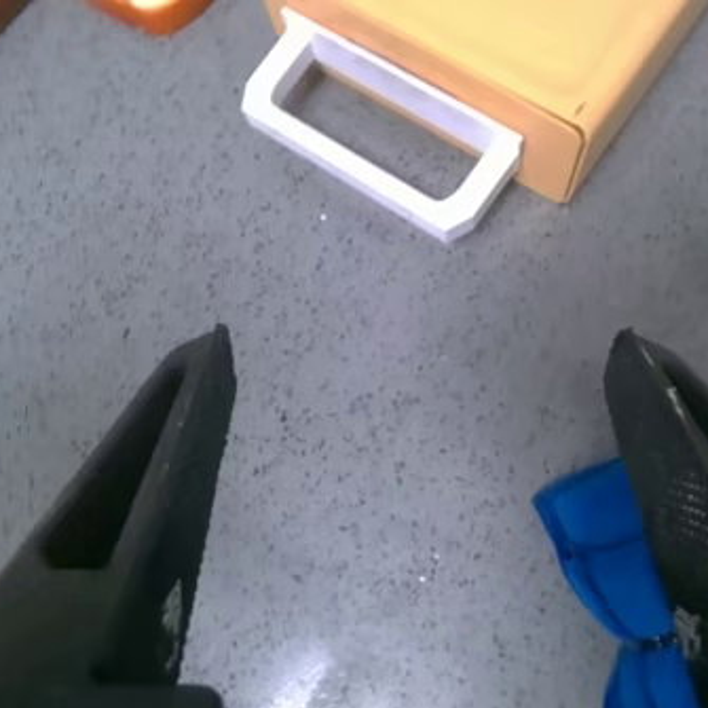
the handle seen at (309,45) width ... 6.1 cm.
